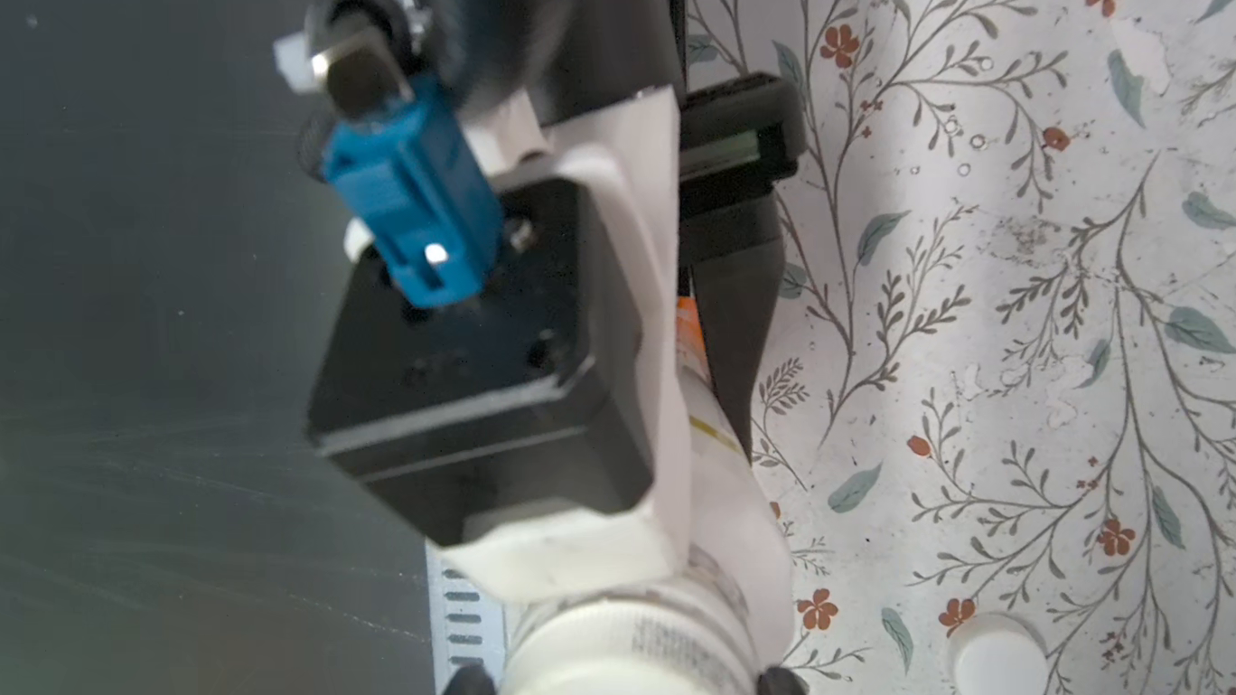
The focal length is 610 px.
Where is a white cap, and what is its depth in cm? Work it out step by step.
Pixel: (996, 656)
Endpoints: (956, 685), (1040, 643)
Apparent span = √((1040 - 956)² + (685 - 643)²) = 94 px
True span ≈ 4.0 cm
Depth = focal length × true span / apparent span = 610 × 4.0 / 94 = 26.0 cm
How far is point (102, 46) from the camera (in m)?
0.304
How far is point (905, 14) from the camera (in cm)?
25.5
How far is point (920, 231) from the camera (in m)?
0.264
